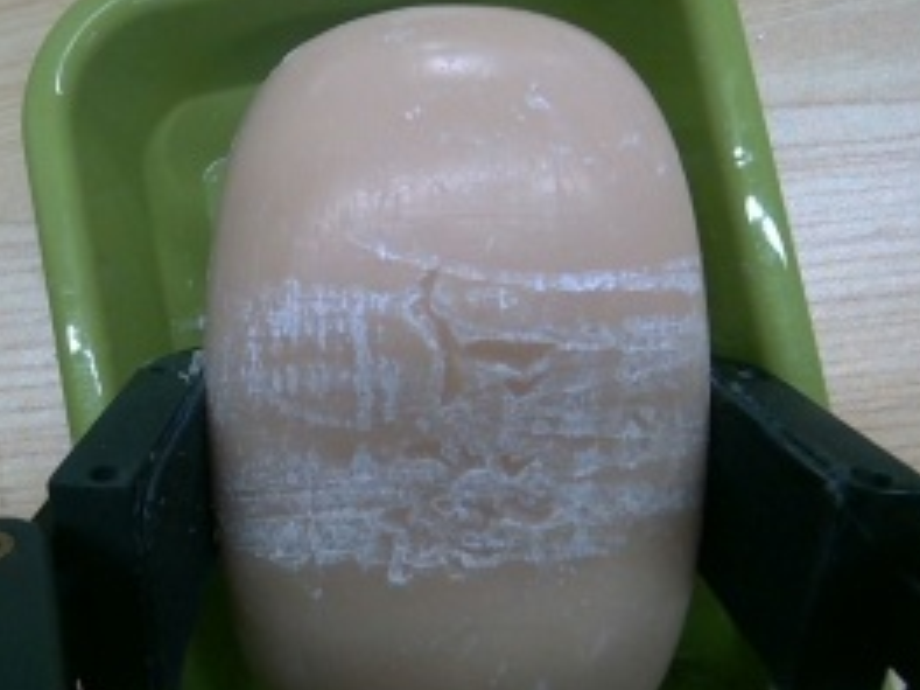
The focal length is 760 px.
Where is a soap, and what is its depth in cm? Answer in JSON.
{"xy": [456, 306], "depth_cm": 6.5}
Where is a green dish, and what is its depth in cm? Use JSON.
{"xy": [162, 50], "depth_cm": 10.7}
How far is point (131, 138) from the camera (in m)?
0.111
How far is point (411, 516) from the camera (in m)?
0.070
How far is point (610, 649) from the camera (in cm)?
7.4
